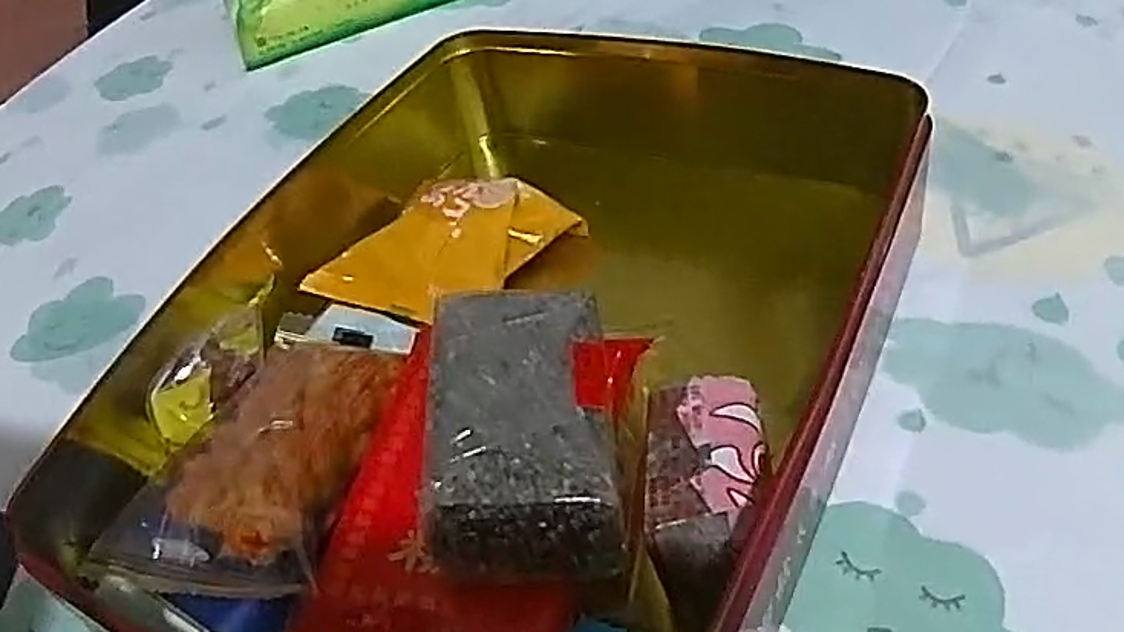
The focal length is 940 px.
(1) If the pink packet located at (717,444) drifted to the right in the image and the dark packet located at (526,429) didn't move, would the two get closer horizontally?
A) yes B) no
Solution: B
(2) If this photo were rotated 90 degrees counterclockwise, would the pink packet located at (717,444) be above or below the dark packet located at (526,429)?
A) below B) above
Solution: B
